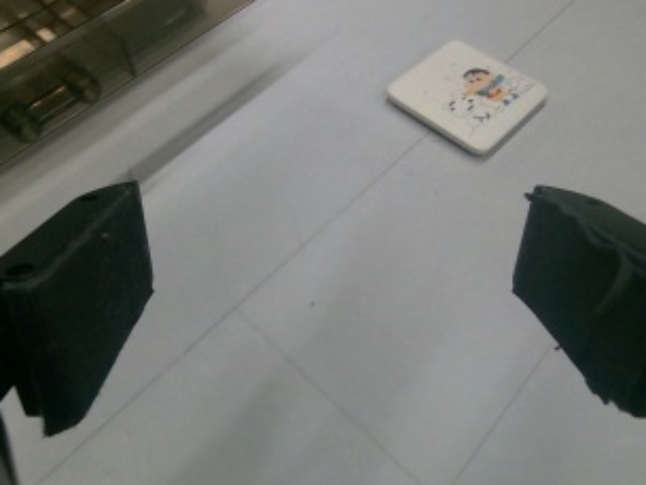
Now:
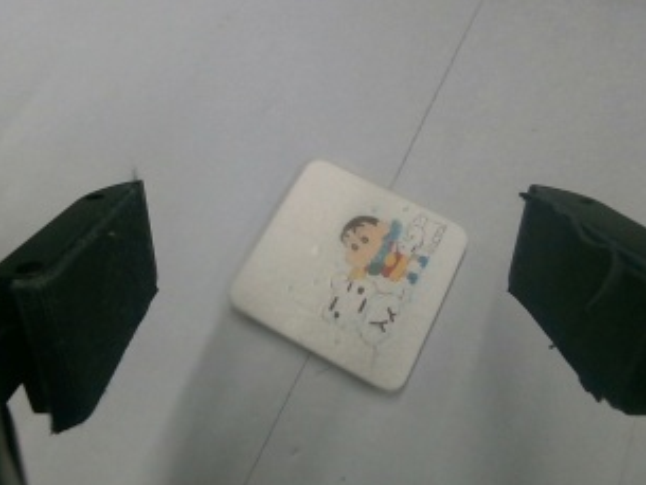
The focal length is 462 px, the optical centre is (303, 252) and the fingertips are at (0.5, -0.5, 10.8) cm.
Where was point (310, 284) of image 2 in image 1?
[439, 93]
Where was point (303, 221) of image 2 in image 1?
[442, 64]
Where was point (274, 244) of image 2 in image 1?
[421, 70]
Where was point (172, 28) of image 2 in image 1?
out of view
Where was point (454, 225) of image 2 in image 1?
[540, 84]
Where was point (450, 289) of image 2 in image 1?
[530, 118]
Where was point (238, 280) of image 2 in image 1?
[394, 82]
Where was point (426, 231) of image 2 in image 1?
[520, 83]
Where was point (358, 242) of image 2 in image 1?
[474, 80]
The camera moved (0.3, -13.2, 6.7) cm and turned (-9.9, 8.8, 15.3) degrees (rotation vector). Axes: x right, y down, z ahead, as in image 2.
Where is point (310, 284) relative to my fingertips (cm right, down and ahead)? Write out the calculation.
Match in image 1: (439, 93)
Lens distortion: small
With the camera's turn undone = (439, 93) rotated by (9.9, -8.8, -15.3) degrees = (314, -20)
Shift in y = -20 - 284 = -304 px
Pixels from centre = -20 - 252 = -272 px
Depth = (focal length * move down - pixels from centre * move ahead) / shift = (462 * (-13.2) - (-272) * 6.7) / (-304) = (-6098.4 - (-1822.4)) / (-304) = -4276 / (-304) = 14.1 cm
Right of the camera = (x - centre x) * depth / focal length = (310 - 303) * 14.1 / 462 = 0.2 cm
Down from the camera = (y - centre y) * depth / focal length = (284 - 252) * 14.1 / 462 = 1.0 cm
From the fingertips = (right, down, depth) - fingertips = (0.2, 1.0, 14.1) - (0.5, -0.5, 10.8) = (-0.3, 1.5, 3.3) cm
If I closed now, would that point be between the fingertips? no
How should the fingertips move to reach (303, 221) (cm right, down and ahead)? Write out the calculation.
Match in image 1: (442, 64)
Lens distortion: small
With the camera's turn undone = (442, 64) rotated by (9.9, -8.8, -15.3) degrees = (309, -53)
Shift in y = -53 - 221 = -274 px
Pixels from centre = -53 - 252 = -305 px
Depth = (focal length * move down - pixels from centre * move ahead) / shift = (462 * (-13.2) - (-305) * 6.7) / (-274) = (-6098.4 - (-2043.5)) / (-274) = -4054.9 / (-274) = 14.8 cm
Right of the camera = (x - centre x) * depth / focal length = (303 - 303) * 14.8 / 462 = 0.0 cm
Down from the camera = (y - centre y) * depth / focal length = (221 - 252) * 14.8 / 462 = -1.0 cm
From the fingertips = (right, down, depth) - fingertips = (0.0, -1.0, 14.8) - (0.5, -0.5, 10.8) = (-0.5, -0.5, 4.0) cm
If I closed now, would that point be between the fingertips? no
